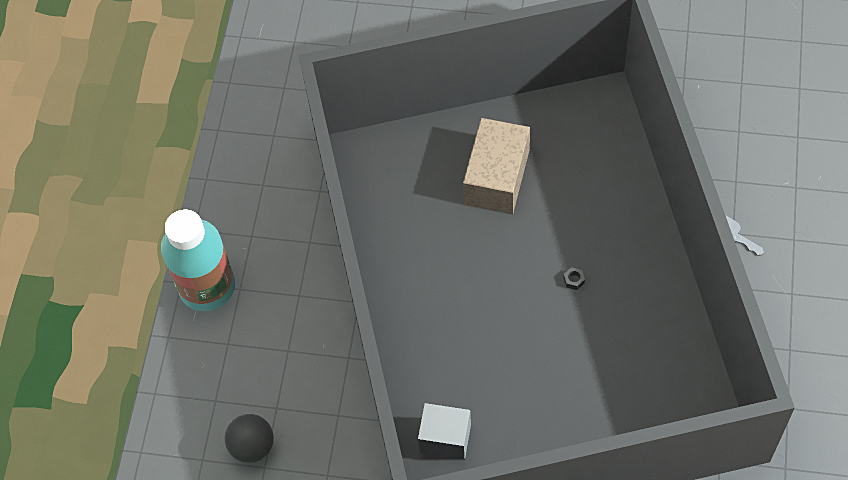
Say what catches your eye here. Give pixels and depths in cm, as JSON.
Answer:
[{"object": "box", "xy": [496, 166], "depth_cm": 132.3}, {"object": "nut", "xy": [576, 273], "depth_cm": 131.1}]

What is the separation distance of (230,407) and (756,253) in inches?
18.40

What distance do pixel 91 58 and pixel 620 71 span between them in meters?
1.281

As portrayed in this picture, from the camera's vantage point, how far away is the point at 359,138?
139.0cm

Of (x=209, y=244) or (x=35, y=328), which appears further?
(x=35, y=328)

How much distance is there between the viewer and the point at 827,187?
1347 millimetres

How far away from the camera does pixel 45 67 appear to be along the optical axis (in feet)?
8.066

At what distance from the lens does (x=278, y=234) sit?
135.2 cm

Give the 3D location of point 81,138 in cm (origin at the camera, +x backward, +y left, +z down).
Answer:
(-239.3, 53.5, -15.9)

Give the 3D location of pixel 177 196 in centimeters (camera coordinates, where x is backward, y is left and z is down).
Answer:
(-233.6, 37.6, -6.6)

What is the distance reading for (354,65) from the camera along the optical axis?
1.308m

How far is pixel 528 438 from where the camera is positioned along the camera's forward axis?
124.9cm

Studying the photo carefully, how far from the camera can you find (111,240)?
2306mm

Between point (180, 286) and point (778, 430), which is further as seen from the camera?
point (180, 286)

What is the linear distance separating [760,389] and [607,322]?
165 millimetres

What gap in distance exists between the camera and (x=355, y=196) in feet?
4.469

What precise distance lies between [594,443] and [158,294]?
4.107ft

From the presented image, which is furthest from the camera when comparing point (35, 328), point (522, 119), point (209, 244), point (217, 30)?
point (217, 30)
